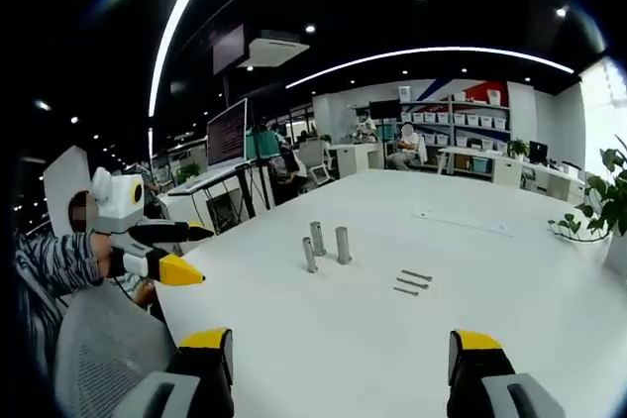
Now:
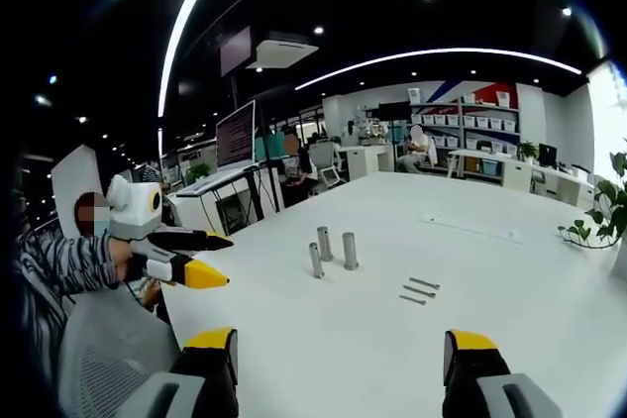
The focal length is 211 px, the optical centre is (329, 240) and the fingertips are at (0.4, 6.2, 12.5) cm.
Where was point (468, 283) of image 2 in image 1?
[460, 276]
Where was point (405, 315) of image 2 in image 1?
[399, 309]
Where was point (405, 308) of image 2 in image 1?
[399, 301]
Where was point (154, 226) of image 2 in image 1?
[136, 219]
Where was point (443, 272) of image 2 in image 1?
[435, 265]
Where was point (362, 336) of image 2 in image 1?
[357, 328]
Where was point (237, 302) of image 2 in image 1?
[230, 300]
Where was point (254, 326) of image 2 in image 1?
[246, 323]
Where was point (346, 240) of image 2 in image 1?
[338, 234]
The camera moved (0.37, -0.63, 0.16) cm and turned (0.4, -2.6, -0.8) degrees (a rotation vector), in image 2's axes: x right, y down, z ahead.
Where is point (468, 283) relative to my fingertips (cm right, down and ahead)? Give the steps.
In image 1: (460, 276)
Lens distortion: too large to triangulate
Depth by eye ≈ 27.8 cm
Right of the camera ≈ 22.1 cm
Down from the camera ≈ 6.9 cm
Offset = (right, down, depth) − fingertips = (22.1, 6.9, 27.8) − (0.4, 6.2, 12.5) = (21.7, 0.7, 15.3) cm
Would closing now pinch that exact spot? no
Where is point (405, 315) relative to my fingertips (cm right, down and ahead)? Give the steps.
In image 1: (399, 309)
Lens distortion: small
Without the rotation = (399, 309) rotated by (-0.4, 2.6, 0.8) degrees = (409, 313)
Disparity in x = 409 − 405 = 4 px, too small to triangulate
Depth by eye ≈ 25.4 cm
Right of the camera ≈ 10.1 cm
Down from the camera ≈ 9.9 cm
Offset = (right, down, depth) − fingertips = (10.1, 9.9, 25.4) − (0.4, 6.2, 12.5) = (9.7, 3.7, 12.9) cm
Would closing now pinch that exact spot? no
